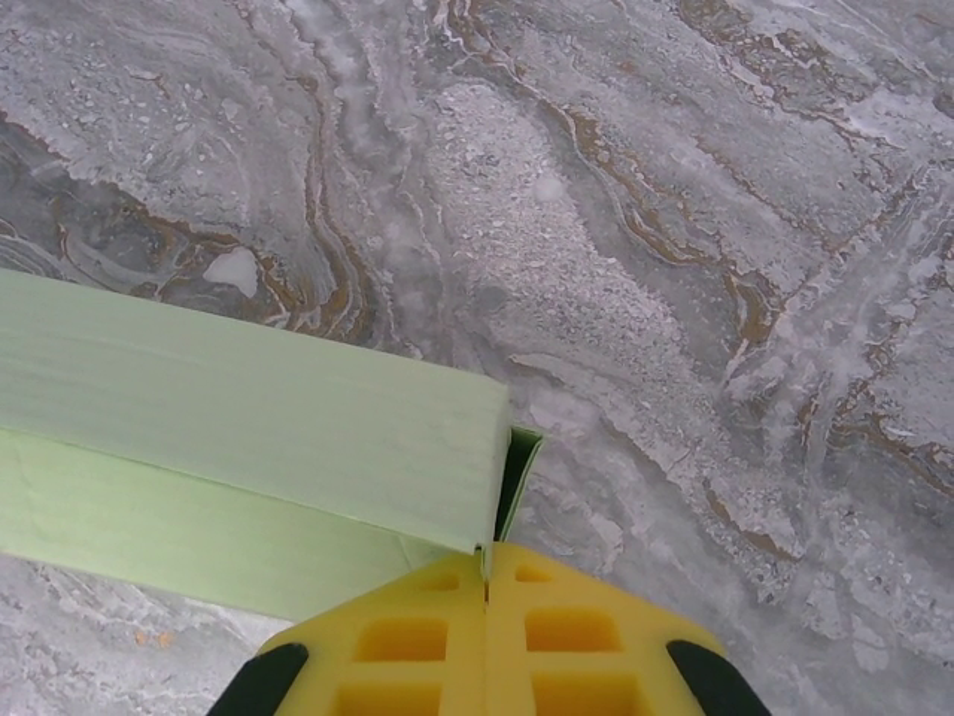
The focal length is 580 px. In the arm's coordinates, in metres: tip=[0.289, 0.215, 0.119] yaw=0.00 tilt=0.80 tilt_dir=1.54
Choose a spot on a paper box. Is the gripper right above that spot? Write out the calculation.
Paper box: at (213, 458)
Going straight down, the gripper lands at: (475, 576)
Offset right in the image ≈ -0.038 m
Offset up in the image ≈ 0.016 m
Image right, in the arm's axes = (cos(yaw), sin(yaw)) = (cos(0.00), sin(0.00)) = (1.000, 0.000)
Image up, in the arm's axes = (-sin(yaw), cos(yaw)) = (0.000, 1.000)
Move = offset right × image right + offset up × image up = -0.038 × (1.000, 0.000) + 0.016 × (0.000, 1.000) = (-0.038, 0.016) m
Target = tip + move = (0.289, 0.215) + (-0.038, 0.016) = (0.251, 0.231) m
Length of the move = √((-0.038)² + 0.016²) = 0.041 m
Lined up (within 0.02 m)? 0.041 ≥ 0.02, so no
